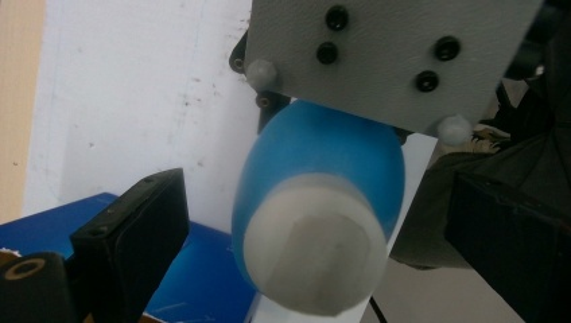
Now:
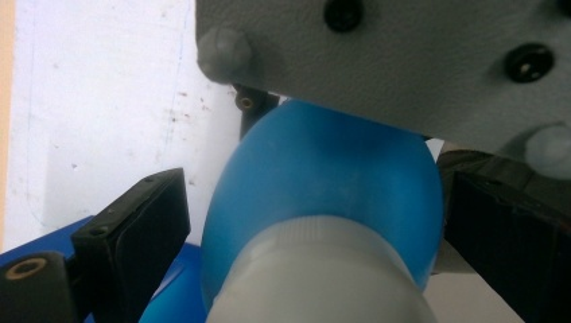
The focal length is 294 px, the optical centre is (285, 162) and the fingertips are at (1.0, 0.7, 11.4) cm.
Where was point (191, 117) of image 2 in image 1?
[203, 102]
